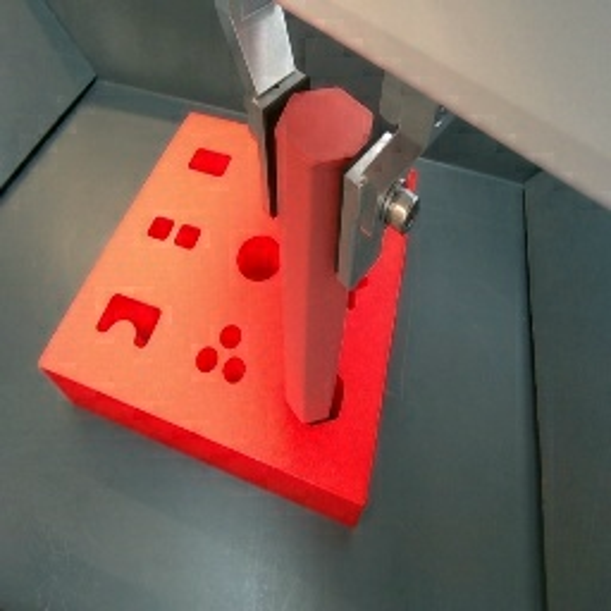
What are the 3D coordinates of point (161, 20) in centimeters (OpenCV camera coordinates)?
(-15.5, -24.2, 41.7)

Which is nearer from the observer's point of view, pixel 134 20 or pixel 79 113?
pixel 134 20

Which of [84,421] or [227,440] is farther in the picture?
[84,421]

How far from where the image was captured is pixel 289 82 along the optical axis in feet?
0.426

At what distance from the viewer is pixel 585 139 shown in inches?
2.39

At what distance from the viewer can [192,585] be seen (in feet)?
0.783

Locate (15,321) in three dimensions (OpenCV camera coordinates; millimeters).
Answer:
(-250, 10, 326)

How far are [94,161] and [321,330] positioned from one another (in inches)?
14.64

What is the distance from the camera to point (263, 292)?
0.279m

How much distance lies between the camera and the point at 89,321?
0.269 meters

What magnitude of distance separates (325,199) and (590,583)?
0.781 feet

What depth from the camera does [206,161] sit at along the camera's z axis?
356 millimetres

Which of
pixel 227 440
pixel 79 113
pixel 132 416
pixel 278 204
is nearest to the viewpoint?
pixel 278 204

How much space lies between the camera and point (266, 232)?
11.99 inches

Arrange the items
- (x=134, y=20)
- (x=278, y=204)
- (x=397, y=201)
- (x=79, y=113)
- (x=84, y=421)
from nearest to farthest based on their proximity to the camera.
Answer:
(x=397, y=201) < (x=278, y=204) < (x=84, y=421) < (x=134, y=20) < (x=79, y=113)

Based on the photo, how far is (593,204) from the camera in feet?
1.001

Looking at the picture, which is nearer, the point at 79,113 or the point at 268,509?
the point at 268,509

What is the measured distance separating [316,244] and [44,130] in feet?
1.474

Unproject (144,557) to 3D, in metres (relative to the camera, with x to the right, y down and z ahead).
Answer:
(-0.103, 0.126, 0.246)

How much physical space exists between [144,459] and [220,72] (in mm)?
330

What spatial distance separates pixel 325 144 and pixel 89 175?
385 mm

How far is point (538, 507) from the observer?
0.853 feet

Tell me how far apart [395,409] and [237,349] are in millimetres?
128
